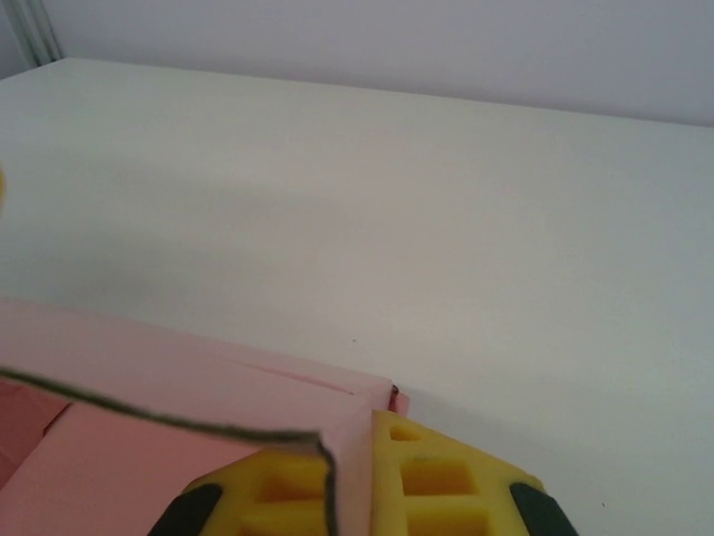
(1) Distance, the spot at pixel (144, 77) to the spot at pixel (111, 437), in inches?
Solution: About 20 inches apart.
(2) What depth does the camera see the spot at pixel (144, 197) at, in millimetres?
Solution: It's roughly 329 millimetres from the lens.
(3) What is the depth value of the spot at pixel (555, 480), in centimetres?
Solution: The camera is 17 centimetres from the spot at pixel (555, 480).
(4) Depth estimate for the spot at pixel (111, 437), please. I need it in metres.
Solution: It's 0.18 metres away.
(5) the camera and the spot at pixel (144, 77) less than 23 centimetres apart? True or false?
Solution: False.
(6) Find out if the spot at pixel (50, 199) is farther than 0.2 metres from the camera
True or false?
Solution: True.
